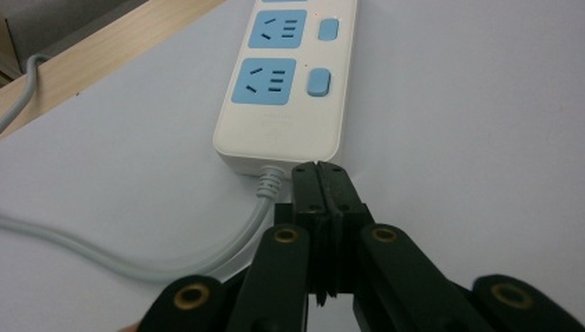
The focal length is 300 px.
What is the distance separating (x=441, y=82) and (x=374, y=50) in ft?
0.17

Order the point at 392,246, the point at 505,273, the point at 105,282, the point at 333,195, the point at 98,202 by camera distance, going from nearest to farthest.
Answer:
the point at 392,246
the point at 333,195
the point at 505,273
the point at 105,282
the point at 98,202

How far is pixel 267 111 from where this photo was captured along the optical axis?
0.556 feet

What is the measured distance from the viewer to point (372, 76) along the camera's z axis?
21.1 centimetres

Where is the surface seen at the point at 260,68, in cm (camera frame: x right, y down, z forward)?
(-1.9, -5.9, 18.3)

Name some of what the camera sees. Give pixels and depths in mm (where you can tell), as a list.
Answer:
- cable (262, 208)
- strip (289, 97): 171 mm

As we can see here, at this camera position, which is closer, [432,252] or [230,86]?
[432,252]

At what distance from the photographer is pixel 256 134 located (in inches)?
6.48

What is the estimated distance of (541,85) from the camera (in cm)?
18.9

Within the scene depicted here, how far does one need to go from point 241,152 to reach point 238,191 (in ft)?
0.11

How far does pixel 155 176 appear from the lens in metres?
0.20

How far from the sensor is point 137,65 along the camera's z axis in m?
0.25

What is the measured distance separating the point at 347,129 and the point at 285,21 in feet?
0.27

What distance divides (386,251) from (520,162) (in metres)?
0.15

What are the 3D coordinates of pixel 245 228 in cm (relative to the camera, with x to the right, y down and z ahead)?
(-2.5, 3.3, 15.8)

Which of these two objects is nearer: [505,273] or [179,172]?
[505,273]

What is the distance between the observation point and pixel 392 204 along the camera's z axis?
0.17 metres

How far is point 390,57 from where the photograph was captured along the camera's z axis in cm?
21.6
